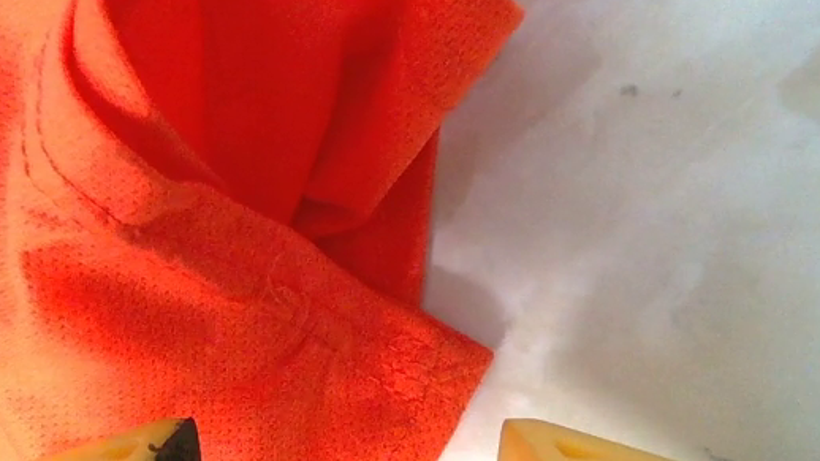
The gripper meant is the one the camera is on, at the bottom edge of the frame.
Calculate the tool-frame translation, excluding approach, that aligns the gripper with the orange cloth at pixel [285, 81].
It's 1.1 cm left and 4.6 cm up.
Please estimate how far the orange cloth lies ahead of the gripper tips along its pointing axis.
4.0 cm in the pointing direction.
